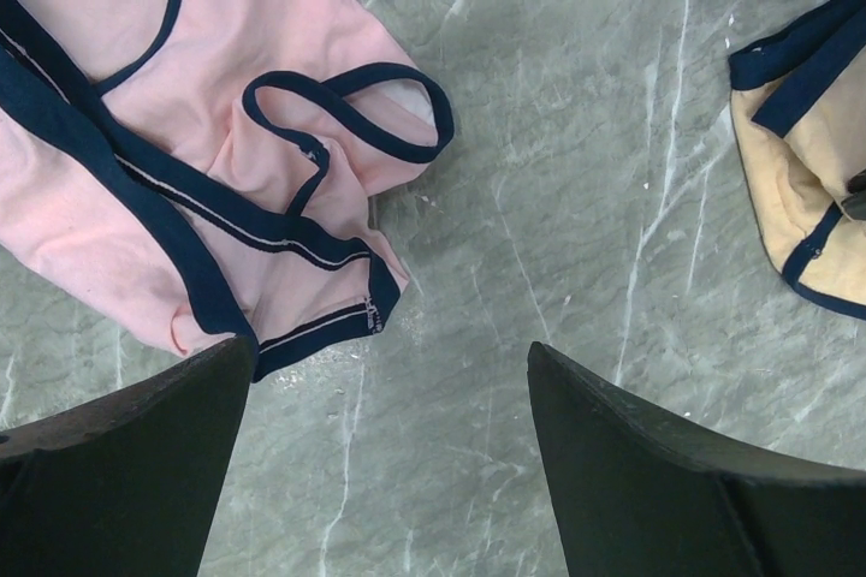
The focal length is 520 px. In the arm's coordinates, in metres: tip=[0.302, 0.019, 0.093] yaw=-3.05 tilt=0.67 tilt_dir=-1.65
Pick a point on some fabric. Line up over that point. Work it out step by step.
Fabric: at (167, 150)
Spot straight below the gripper: (372, 293)
Error right in the picture ≈ -0.076 m
Error up in the picture ≈ 0.058 m
Picture right, in the arm's axes = (cos(yaw), sin(yaw)) = (cos(-3.05), sin(-3.05)) = (-0.996, -0.091)
Picture up, in the arm's axes = (-sin(yaw), cos(yaw)) = (0.091, -0.996)
Move = error right × picture right + error up × picture up = -0.076 × (-0.996, -0.091) + 0.058 × (0.091, -0.996) = (0.081, -0.051) m
New position = tip + move = (0.302, 0.019) + (0.081, -0.051) = (0.383, -0.032) m
Distance to move = √(0.081² + (-0.051)²) = 0.096 m
Lined up before the move (within 0.02 m)? 0.096 ≥ 0.02, so no
